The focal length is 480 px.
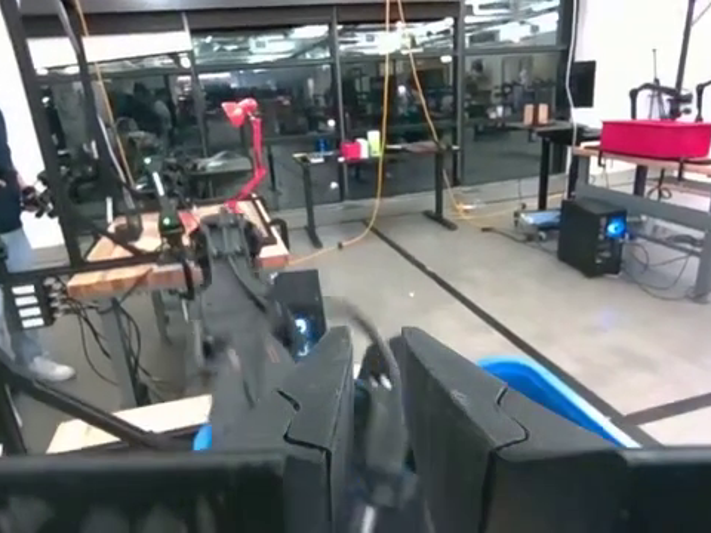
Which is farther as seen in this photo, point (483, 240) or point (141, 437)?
point (483, 240)

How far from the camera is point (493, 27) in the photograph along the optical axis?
5.273 meters

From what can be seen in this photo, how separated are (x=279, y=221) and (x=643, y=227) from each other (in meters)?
2.907

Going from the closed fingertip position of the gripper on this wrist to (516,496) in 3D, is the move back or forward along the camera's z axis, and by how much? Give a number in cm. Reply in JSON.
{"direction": "back", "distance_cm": 5.3}

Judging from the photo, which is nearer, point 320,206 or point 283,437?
point 283,437

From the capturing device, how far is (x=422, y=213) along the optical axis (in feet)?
18.236

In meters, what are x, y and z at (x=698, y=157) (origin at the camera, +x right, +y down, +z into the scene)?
(2.255, -0.716, 3.221)

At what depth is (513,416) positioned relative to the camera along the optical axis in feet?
0.221

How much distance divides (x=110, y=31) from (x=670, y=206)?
5167mm

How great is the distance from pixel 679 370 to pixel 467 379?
295.4 cm

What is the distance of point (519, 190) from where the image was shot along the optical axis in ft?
18.779

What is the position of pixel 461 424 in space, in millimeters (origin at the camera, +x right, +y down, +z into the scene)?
(16, 23, 72)

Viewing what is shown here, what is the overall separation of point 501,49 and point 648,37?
1433 mm

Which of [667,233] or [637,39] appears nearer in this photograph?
[667,233]

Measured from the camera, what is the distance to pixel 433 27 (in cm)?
518.6

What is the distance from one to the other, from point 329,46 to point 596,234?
326.4cm

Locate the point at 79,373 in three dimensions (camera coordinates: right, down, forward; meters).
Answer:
(-1.503, 0.584, 2.564)

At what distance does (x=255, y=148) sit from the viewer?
2.281 metres

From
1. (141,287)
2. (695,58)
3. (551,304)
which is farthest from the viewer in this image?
(695,58)

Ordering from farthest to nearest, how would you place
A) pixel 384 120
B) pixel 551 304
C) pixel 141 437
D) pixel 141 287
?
pixel 384 120, pixel 551 304, pixel 141 287, pixel 141 437

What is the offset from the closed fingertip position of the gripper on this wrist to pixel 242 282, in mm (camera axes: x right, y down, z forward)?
(-110, -4, 328)

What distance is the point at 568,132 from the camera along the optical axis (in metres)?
4.434

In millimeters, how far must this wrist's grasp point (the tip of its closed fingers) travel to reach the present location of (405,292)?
3512

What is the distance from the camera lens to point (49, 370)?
255.5 cm

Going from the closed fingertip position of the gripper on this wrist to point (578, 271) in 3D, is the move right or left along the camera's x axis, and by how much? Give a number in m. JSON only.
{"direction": "right", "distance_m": 1.704}

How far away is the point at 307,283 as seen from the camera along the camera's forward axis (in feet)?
8.066

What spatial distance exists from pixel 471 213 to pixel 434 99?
4.387ft
